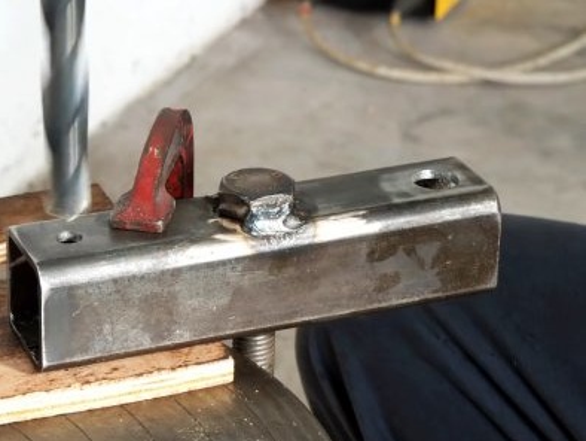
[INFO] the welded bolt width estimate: 3.0 cm
